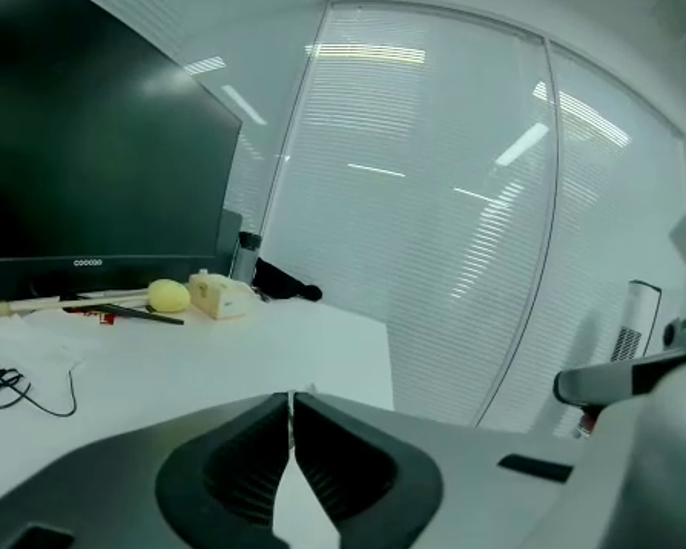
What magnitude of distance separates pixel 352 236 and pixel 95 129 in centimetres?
84.0

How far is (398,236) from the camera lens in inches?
35.71

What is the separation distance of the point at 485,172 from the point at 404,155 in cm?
32.8

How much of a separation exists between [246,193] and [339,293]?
0.541 m

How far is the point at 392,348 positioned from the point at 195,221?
82.3 centimetres

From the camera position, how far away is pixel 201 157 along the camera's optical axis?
38.1cm

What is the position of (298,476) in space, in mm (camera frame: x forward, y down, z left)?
(171, 189, 32)

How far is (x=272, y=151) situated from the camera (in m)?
0.918

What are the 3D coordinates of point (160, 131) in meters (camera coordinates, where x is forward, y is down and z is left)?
(0.269, -0.244, 0.283)

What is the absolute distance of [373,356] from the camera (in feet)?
1.739

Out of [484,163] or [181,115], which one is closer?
[181,115]

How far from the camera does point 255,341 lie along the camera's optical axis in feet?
1.351

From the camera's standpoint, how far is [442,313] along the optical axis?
888 millimetres

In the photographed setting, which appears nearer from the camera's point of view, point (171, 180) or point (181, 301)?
point (171, 180)

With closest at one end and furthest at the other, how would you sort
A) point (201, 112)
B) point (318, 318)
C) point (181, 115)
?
point (181, 115), point (201, 112), point (318, 318)

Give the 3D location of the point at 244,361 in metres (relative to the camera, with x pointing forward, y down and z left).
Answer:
(0.332, 0.140, 0.153)

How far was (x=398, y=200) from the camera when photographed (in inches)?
35.57

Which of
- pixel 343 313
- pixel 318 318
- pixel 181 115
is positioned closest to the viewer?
pixel 181 115

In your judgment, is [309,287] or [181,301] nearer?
[181,301]

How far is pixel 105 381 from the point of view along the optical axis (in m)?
0.159

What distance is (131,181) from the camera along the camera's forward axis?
0.245 metres

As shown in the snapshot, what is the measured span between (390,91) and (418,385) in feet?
4.105

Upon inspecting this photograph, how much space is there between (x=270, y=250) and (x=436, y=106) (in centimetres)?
95.1
